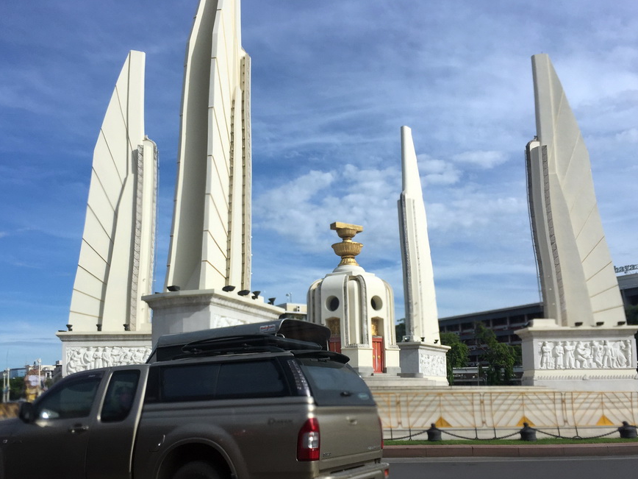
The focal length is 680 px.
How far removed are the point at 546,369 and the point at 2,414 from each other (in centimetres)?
1879

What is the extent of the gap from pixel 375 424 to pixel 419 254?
35.6 metres

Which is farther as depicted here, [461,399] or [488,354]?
[488,354]

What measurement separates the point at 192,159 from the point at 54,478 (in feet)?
38.3

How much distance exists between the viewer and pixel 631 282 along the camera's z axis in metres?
76.3

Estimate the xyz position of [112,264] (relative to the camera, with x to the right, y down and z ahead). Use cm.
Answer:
(-737, 89, 2394)

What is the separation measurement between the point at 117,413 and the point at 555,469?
7.84m

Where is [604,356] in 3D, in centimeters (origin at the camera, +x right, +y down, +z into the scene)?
(931, 382, 2220)

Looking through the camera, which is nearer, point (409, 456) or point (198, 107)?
point (409, 456)

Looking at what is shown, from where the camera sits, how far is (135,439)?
599cm

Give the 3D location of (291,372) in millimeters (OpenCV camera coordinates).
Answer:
(-233, 1120, 5660)

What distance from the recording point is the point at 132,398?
20.4 feet

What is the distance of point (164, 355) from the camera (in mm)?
8390

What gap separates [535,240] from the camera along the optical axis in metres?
25.2

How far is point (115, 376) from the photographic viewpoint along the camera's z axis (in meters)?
6.48

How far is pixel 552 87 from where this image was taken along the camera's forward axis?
26.0 meters

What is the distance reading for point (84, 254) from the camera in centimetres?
2369

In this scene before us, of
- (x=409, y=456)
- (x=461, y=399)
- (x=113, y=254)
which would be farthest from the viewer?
(x=113, y=254)

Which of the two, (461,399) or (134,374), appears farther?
(461,399)

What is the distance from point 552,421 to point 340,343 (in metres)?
26.8

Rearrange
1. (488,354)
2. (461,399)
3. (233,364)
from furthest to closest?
(488,354), (461,399), (233,364)

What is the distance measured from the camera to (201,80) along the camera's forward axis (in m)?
18.1

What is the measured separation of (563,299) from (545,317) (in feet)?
2.91
